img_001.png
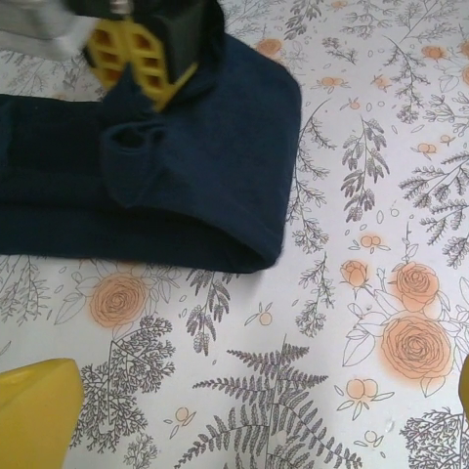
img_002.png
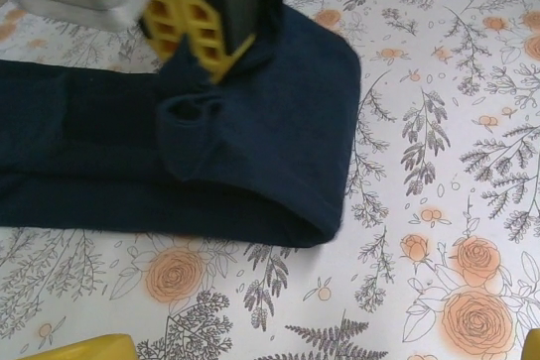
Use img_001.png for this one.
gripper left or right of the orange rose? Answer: left
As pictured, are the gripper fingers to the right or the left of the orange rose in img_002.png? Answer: left
